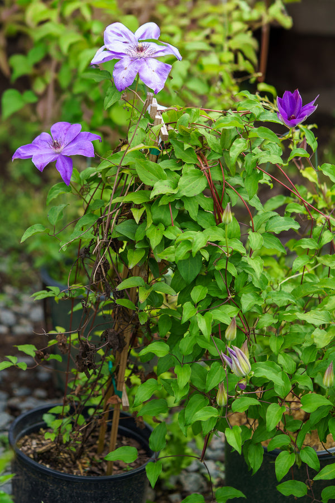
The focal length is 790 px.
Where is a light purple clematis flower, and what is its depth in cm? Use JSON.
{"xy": [135, 55], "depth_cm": 146.1}
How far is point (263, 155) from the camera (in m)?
1.438
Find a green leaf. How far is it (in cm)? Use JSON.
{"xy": [281, 224], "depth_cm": 151.0}
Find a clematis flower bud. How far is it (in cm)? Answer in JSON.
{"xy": [237, 361], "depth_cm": 140.0}
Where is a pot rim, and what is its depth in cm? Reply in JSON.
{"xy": [61, 474], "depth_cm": 161.0}
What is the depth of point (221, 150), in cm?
148.0
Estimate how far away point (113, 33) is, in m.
1.466
